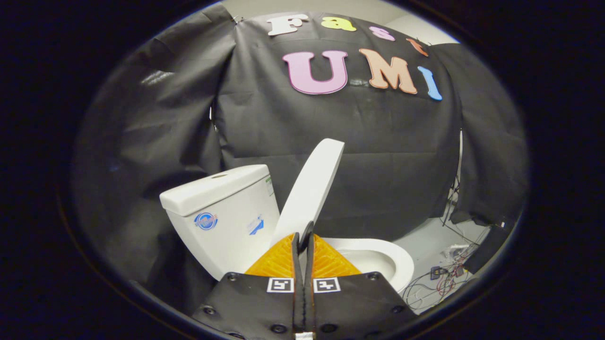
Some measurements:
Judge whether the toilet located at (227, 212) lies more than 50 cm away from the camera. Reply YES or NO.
NO.
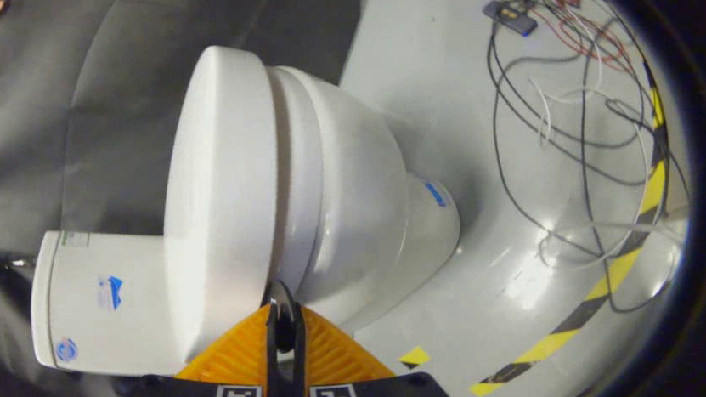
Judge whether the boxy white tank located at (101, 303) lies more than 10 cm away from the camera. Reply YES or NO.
YES.
